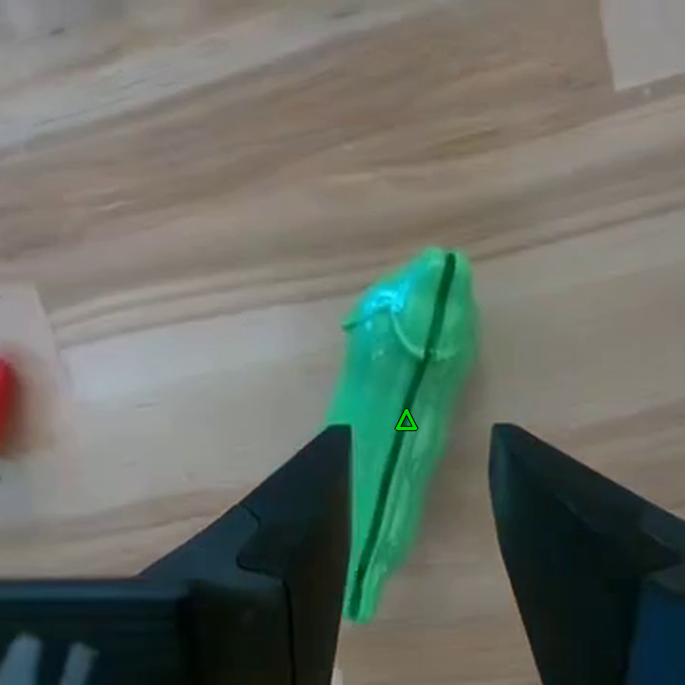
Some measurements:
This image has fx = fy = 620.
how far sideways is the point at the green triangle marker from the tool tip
left: 0.2 cm
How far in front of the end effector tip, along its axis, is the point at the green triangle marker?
~3.9 cm
